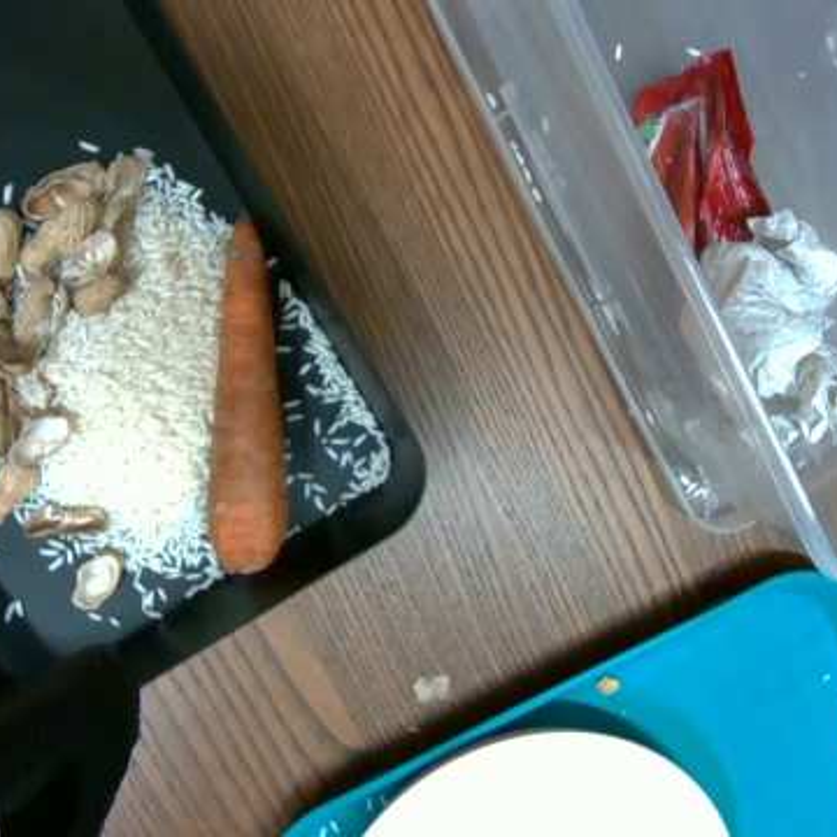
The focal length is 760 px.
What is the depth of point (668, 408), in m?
0.326
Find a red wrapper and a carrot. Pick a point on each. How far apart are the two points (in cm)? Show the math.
Red wrapper: pixel (689, 105), depth ≈ 29.0 cm
Carrot: pixel (245, 496), depth ≈ 26.3 cm
Gap across the image ≈ 21.9 cm
Depth gap = 29.0 - 26.3 = 2.7 cm
Distance = √(gap across the image² + depth gap²) = √(21.9² + 2.7²) = 22.1 cm
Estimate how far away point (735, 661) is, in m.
0.351
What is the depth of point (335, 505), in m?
0.302
